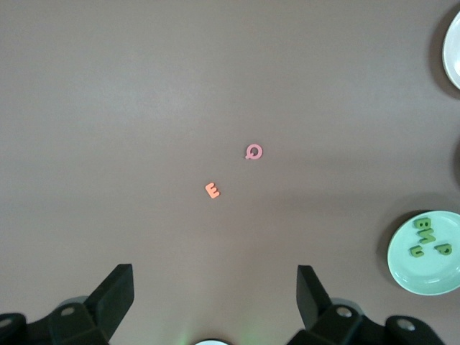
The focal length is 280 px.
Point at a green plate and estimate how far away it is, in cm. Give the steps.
Location: (424, 249)
Edge pixels: (423, 213), (423, 295)
Size in pixels = 295 - 213 = 82 px
Real size ~ 18.9 cm
Depth = focal length * real size / size in pixels = 280 * 18.9 / 82 = 64.5 cm
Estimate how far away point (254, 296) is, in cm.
66.9
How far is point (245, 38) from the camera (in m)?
0.56
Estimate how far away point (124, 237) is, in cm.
65.3
